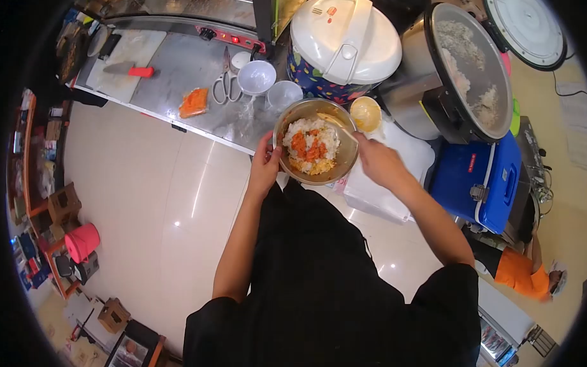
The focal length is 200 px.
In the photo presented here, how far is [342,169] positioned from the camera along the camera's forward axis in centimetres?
50.1

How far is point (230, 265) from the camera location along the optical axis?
0.348 meters

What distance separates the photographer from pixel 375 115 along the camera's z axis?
1.637 ft

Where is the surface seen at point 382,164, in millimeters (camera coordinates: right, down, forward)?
(170, -37, 349)

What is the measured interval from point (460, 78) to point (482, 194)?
37.6 cm

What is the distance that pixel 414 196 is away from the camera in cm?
32.2

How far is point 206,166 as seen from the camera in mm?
3849

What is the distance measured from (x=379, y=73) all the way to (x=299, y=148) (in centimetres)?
26.4

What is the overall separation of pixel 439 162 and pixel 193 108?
2.693 feet

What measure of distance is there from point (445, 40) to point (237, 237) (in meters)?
0.824

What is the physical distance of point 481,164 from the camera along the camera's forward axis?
0.453m

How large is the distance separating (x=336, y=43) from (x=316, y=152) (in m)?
0.268

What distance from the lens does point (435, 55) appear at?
0.782ft

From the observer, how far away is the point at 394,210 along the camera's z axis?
1.794 feet

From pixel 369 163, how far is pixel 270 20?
0.362m

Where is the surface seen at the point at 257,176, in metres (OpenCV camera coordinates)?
(-0.076, -0.015, 0.407)

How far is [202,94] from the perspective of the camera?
18.79 inches

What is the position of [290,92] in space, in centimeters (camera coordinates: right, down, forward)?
(-1.3, -25.5, 51.3)
